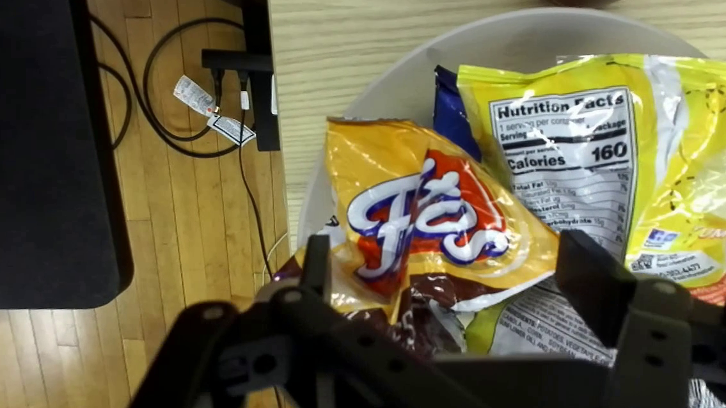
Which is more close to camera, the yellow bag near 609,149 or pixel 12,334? It looks like the yellow bag near 609,149 is nearer.
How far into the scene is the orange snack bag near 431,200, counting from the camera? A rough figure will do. Looks like 171mm.
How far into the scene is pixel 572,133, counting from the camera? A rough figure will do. The camera is 170mm from pixel 572,133.
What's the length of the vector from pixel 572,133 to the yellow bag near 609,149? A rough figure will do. Around 14mm.
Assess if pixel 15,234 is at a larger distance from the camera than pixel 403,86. yes
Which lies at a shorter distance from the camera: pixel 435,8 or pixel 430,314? Pretty sure it's pixel 430,314.
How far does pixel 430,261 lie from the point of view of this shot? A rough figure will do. I'd say 175mm.
